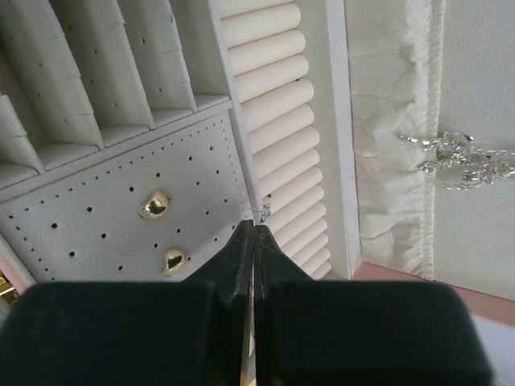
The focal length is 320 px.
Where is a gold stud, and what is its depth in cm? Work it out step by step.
Location: (154, 208)
Edge pixels: (144, 217), (165, 195)
Span in the image = sqrt((165 - 144)**2 + (217 - 195)**2) = 30 px
Actual span ~ 1.2 cm
Depth = focal length * actual span / span in the image = 320 * 1.2 / 30 = 12.8 cm
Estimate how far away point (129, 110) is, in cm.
12.1
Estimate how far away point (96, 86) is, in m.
0.122
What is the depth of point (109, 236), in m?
0.119
